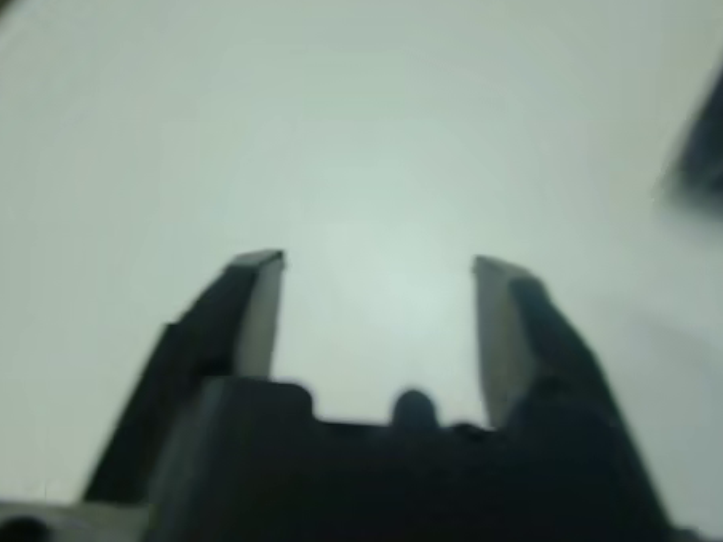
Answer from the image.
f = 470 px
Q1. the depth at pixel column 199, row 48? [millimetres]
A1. approximately 319 mm

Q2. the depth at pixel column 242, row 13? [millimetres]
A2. approximately 319 mm

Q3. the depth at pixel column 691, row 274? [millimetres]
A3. approximately 161 mm

